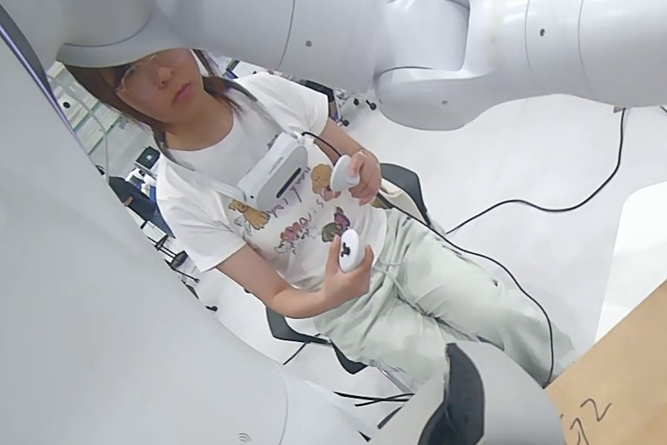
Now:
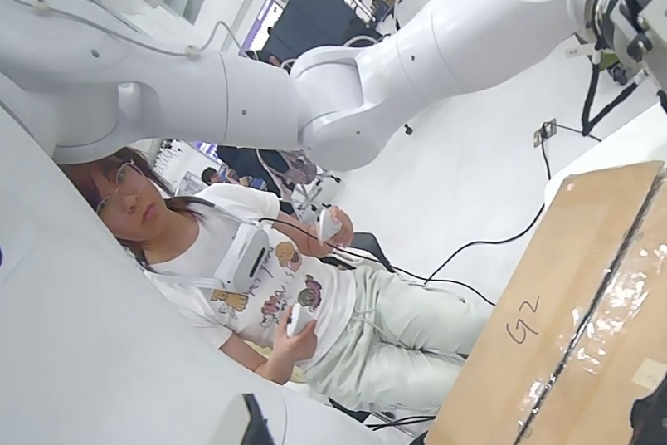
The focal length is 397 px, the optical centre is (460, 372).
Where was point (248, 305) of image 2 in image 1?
[267, 226]
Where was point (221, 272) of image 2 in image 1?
[246, 183]
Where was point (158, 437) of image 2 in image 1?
[138, 442]
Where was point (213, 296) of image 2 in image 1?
[232, 205]
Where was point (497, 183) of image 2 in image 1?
[562, 141]
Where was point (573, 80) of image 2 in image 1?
out of view
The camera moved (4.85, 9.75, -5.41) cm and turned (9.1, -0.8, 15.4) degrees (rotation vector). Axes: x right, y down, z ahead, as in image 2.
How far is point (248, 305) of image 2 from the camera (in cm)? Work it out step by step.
Same point in image 1: (267, 226)
Lens distortion: small
With the camera's turn undone = (267, 226) rotated by (-9.1, 0.8, -15.4) degrees = (258, 347)
Disparity in y = 347 - 305 = 42 px
Pixels from centre = 347 - 372 = -25 px
Depth = (focal length × move down - pixels from centre × move ahead) / disparity = (397 × 9.75 - (-25) × (-5.41)) / 42 = (3870.75 - 135.25) / 42 = 3735.5 / 42 = 88.9 cm
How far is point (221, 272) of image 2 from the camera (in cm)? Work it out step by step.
Same point in image 1: (246, 183)
Lens distortion: small
With the camera's turn undone = (246, 183) rotated by (-9.1, 0.8, -15.4) degrees = (231, 314)
Disparity in y = 314 - 272 = 42 px
Pixels from centre = 314 - 372 = -58 px
Depth = (focal length × move down - pixels from centre × move ahead) / disparity = (397 × 9.75 - (-58) × (-5.41)) / 42 = (3870.75 - 313.78) / 42 = 3556.97 / 42 = 84.7 cm
